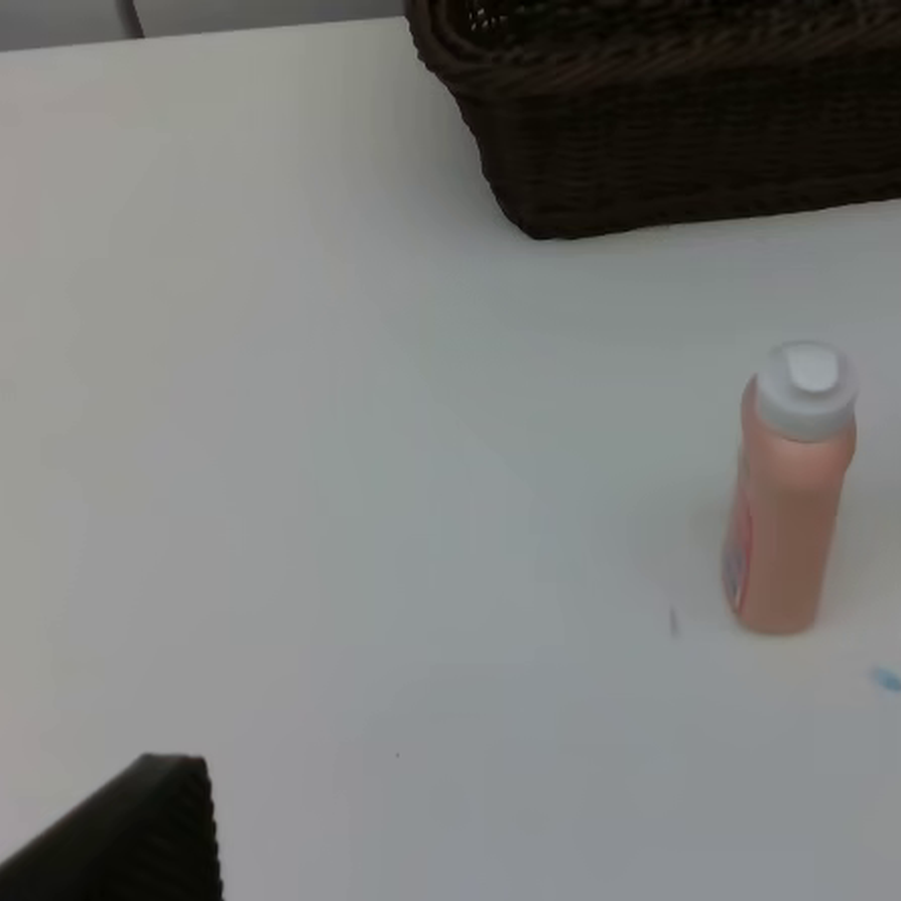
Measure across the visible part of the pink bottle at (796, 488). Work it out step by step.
True size ~ 3.0 cm
Endpoints: (738, 481), (838, 494)
Size in the image = sqrt((838 - 738)**2 + (494 - 481)**2) = 101 px
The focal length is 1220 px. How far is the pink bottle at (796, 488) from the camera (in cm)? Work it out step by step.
Distance from the camera = focal length * true size / size in the image = 1220 * 3.0 / 101 = 36.2 cm
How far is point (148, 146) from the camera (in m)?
0.622
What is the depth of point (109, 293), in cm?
55.2
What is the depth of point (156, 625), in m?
0.436
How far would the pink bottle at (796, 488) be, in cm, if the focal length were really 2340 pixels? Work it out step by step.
Distance from the camera = focal length * true size / size in the image = 2340 * 3.0 / 101 = 69.5 cm
